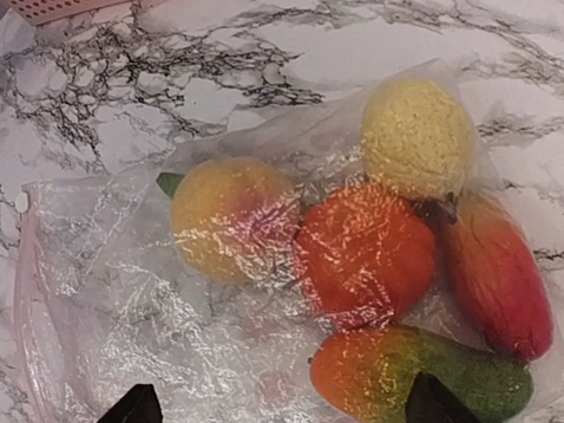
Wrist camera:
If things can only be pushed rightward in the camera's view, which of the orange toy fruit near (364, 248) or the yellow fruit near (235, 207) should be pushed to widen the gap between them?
the orange toy fruit
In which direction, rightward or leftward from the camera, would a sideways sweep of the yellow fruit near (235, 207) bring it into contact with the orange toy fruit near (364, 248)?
rightward
